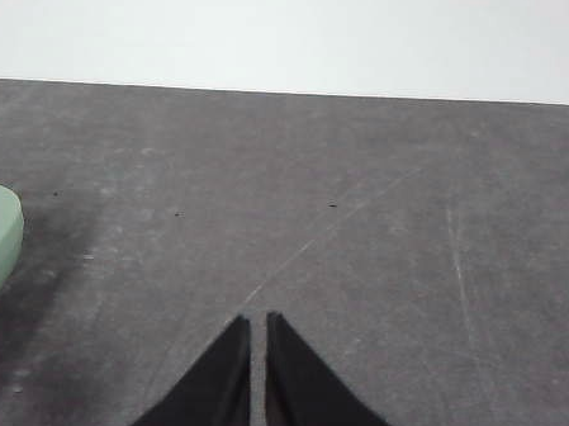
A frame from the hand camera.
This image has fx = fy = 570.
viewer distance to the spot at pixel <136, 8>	0.661 meters
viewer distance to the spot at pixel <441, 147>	0.591 meters
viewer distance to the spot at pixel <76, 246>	0.390 meters
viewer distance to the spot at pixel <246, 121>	0.622 meters
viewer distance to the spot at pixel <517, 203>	0.493 meters
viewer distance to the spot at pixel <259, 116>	0.640 meters
